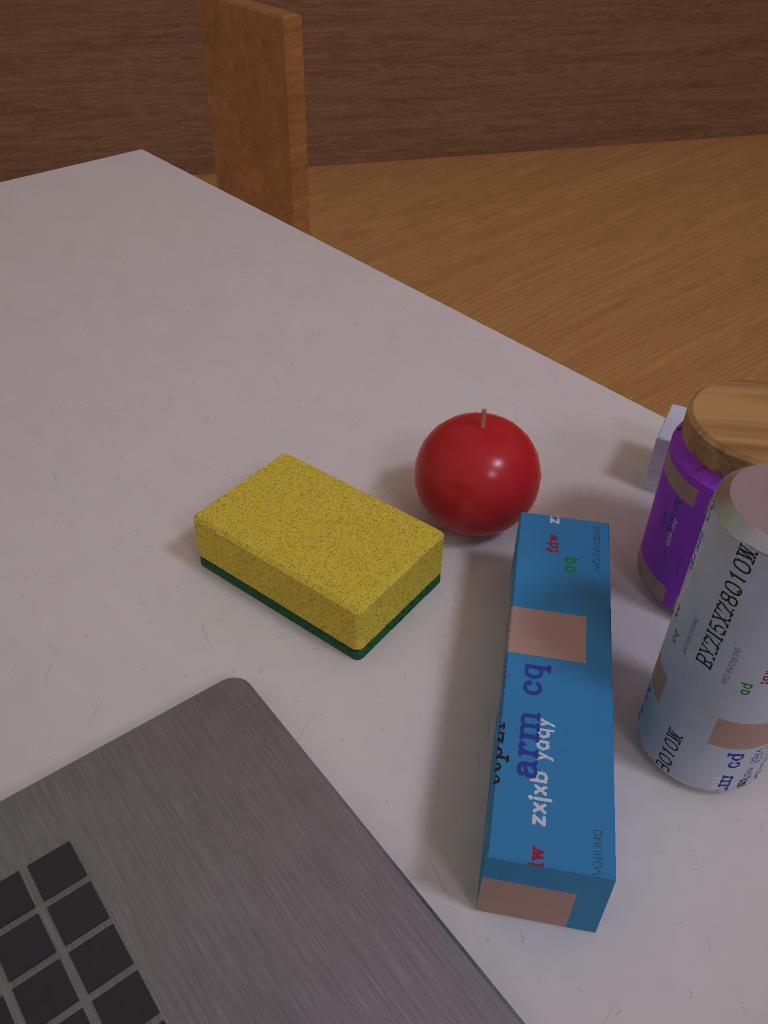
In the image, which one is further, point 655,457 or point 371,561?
point 655,457

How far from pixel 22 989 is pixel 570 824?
0.619 feet

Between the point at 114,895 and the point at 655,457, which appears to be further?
the point at 655,457

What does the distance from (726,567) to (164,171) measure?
778 millimetres

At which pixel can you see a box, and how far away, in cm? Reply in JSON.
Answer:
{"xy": [553, 733], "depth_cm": 32.8}

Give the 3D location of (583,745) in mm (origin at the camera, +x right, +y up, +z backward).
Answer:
(74, -87, -324)

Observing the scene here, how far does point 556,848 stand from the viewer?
0.29 m

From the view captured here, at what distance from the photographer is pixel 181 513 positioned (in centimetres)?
48.2

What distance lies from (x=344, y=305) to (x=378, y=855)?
0.46m

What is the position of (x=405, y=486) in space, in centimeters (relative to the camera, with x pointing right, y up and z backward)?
(1.2, 1.5, -50.3)

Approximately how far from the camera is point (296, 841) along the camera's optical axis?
1.060ft

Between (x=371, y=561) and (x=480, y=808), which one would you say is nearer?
(x=480, y=808)

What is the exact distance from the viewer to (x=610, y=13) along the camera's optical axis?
3042mm

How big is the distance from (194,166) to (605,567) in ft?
9.82

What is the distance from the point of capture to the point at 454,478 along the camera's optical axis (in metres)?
0.43

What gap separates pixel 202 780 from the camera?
0.34 metres

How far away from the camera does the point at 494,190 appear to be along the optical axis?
2975 millimetres

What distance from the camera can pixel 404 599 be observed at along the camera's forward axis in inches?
16.36
